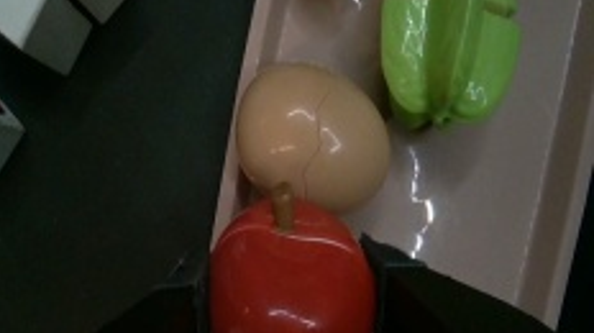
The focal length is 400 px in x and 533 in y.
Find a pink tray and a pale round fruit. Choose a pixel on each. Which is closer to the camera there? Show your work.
Pink tray: pixel (508, 198), depth ≈ 17.7 cm
Pale round fruit: pixel (318, 131), depth ≈ 13.7 cm
Depths: 13.7 < 17.7
Closer to the camera: pale round fruit
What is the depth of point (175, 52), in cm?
17.8
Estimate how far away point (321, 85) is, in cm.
14.1
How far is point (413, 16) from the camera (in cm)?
14.9
